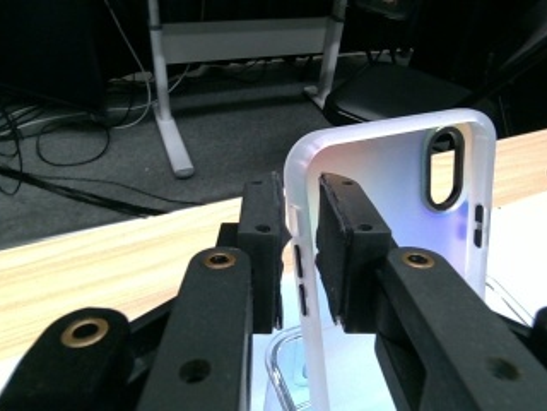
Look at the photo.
### Need the closer of the surface at column 298, row 95 and the surface at column 120, row 290 to the camera.
surface at column 120, row 290

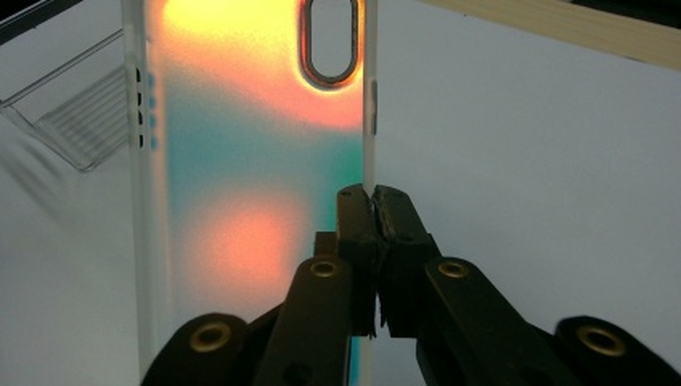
### Need the closer of the surface at column 256, row 118 and the surface at column 657, row 262 to the camera.
surface at column 256, row 118

